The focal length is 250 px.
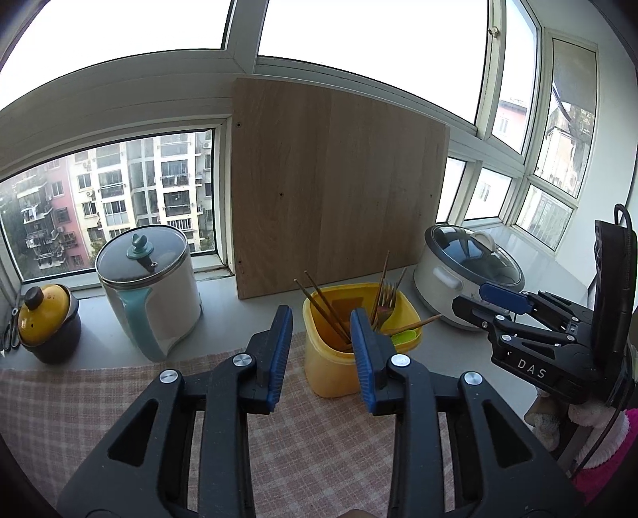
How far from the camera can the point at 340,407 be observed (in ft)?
1.019

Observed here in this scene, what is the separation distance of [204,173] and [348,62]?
41.9 centimetres

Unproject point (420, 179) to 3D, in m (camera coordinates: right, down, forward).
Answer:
(0.252, -0.182, 0.567)

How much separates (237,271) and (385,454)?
40.2 centimetres

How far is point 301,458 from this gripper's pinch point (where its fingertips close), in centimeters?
25.8

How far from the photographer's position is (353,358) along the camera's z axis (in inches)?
9.45

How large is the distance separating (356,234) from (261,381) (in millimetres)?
489

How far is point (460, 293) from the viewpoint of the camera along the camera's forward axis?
42.4 cm

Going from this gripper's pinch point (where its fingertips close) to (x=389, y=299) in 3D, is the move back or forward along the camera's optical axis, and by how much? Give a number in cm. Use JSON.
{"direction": "forward", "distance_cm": 19.8}

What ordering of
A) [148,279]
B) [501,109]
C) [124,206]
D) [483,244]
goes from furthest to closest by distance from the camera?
[501,109]
[483,244]
[124,206]
[148,279]

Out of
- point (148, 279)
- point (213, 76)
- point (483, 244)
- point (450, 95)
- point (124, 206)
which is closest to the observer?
point (148, 279)

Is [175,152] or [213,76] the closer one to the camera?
[213,76]

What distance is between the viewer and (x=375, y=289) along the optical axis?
1.150ft

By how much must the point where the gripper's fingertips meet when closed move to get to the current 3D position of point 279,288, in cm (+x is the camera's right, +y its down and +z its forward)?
(-8.4, 4.1, 37.6)

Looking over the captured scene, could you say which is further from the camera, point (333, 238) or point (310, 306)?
point (333, 238)

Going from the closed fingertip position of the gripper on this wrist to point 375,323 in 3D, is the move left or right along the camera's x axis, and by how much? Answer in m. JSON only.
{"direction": "right", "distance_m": 0.078}

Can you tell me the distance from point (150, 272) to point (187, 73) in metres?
0.319

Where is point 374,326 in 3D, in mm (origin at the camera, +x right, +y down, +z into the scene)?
(77, 104, 329)

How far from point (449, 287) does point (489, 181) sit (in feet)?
3.338

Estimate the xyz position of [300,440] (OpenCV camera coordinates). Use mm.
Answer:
(-26, 254, 259)

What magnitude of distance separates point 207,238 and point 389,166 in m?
0.446

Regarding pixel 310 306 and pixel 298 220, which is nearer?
pixel 310 306

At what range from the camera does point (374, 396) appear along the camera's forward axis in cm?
6.5

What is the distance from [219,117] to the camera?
35.7 centimetres

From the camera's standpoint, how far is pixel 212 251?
546 mm

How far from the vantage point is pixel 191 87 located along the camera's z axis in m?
0.291

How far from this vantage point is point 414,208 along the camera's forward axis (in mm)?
597
